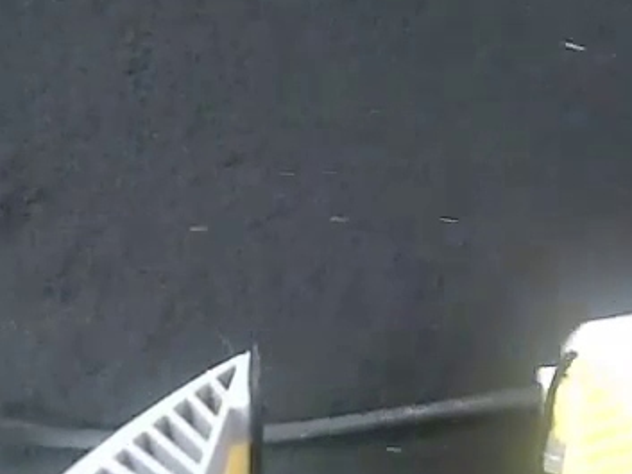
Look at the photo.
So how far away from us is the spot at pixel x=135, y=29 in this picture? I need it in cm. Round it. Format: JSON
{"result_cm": 25}

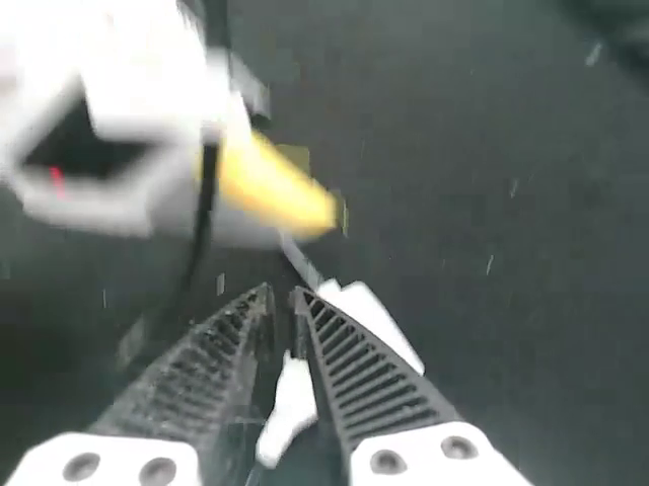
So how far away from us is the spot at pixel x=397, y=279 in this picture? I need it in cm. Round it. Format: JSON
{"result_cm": 23}

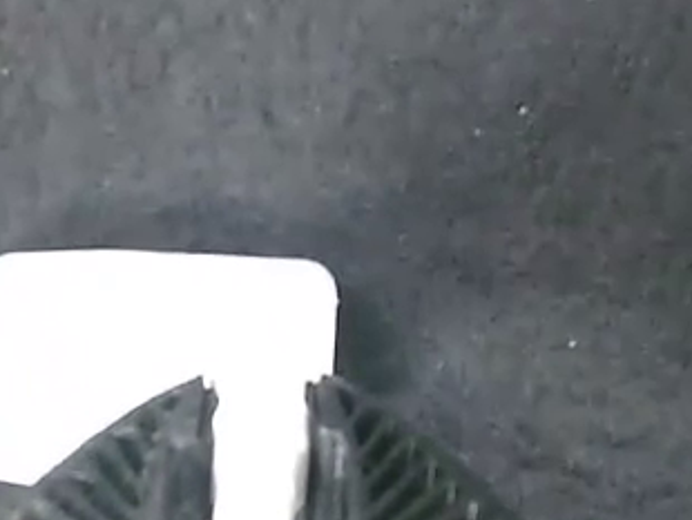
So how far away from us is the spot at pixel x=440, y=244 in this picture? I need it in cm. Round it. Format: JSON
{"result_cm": 14}

